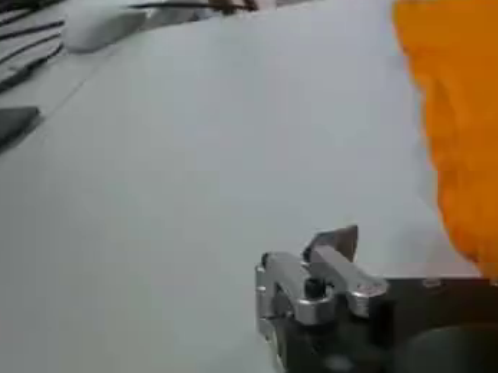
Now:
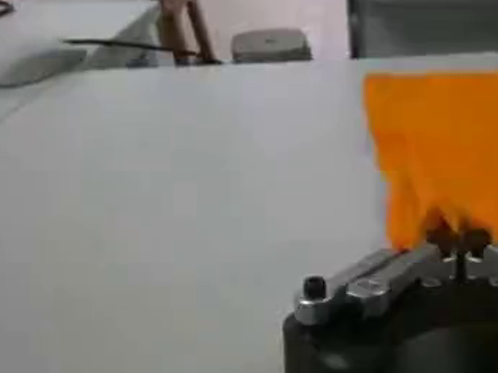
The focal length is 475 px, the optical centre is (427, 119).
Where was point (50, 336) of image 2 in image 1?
[155, 221]
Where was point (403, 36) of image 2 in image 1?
out of view
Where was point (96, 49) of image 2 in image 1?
[154, 12]
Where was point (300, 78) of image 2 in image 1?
[338, 13]
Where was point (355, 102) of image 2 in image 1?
[385, 25]
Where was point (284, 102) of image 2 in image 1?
[322, 33]
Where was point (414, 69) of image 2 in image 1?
out of view
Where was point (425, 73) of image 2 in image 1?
out of view
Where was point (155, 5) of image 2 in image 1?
out of view
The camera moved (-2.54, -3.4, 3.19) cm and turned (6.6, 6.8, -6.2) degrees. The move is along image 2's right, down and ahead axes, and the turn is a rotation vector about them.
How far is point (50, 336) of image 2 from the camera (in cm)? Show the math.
Same point in image 1: (155, 221)
Lens distortion: small
Without the rotation = (155, 221) rotated by (-6.6, -6.8, 6.2) degrees = (50, 254)
Shift in y = 254 - 336 = -82 px
Pixels from centre = 254 - 119 = 135 px
Depth = (focal length · move down - pixels from centre · move ahead) / shift = (475 · (-3.4) - 135 · 3.19) / (-82) = (-1615 - 430.65) / (-82) = -2045.65 / (-82) = 24.9 cm
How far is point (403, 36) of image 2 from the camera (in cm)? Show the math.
Same point in image 1: out of view, so can't triangulate
Depth ≈ 167.8 cm
